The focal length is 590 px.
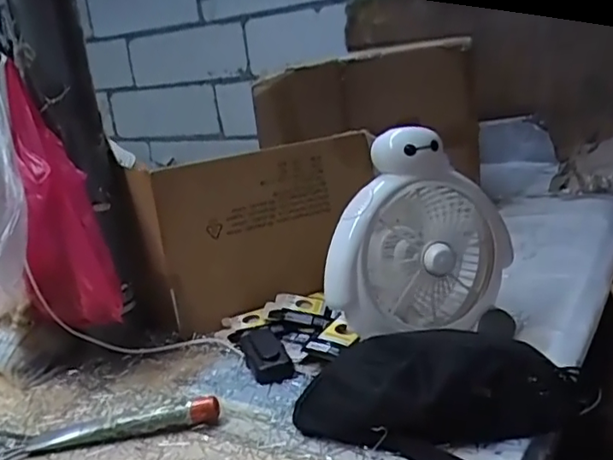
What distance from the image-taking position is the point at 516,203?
1.342 m

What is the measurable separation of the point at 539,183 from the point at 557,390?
39.88 inches

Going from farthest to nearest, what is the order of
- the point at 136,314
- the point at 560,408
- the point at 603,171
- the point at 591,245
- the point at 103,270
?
the point at 603,171 → the point at 591,245 → the point at 136,314 → the point at 103,270 → the point at 560,408

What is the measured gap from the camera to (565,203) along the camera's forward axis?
125.6 centimetres

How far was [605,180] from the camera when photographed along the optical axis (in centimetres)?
130.0

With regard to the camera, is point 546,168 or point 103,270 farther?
point 546,168

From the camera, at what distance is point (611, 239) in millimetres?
1125

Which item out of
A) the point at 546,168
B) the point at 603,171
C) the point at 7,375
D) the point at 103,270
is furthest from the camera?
the point at 546,168

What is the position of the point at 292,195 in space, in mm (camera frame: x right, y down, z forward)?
(-21, -52, 895)

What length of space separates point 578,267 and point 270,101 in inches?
29.10

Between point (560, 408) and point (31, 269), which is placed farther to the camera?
point (31, 269)

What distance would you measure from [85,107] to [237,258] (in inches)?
11.87

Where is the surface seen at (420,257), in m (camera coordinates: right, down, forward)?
(0.141, 0.035, 0.739)

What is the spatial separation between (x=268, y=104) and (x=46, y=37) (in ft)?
2.175

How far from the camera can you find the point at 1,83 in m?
0.732

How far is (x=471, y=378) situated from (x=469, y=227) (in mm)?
260

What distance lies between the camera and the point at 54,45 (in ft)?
2.485

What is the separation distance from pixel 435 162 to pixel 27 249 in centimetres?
51.0

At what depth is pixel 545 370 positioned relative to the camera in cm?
55.3

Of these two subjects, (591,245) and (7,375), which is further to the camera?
(591,245)

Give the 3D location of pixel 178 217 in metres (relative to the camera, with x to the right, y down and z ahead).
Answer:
(-0.182, -0.018, 0.834)

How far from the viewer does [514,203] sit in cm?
134.2

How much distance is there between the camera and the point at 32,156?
0.716 meters
